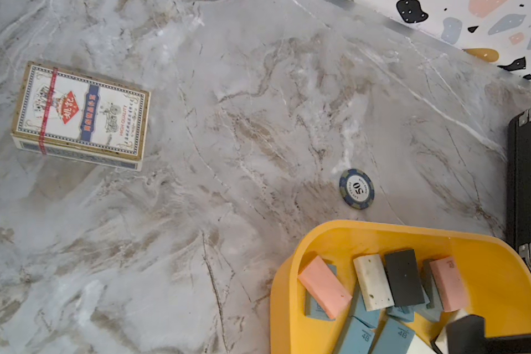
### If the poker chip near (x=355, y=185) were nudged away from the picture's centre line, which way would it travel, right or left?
Right.

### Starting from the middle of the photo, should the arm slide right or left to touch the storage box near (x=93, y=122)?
Left.

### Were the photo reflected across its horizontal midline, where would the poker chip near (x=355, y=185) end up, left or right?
Right.

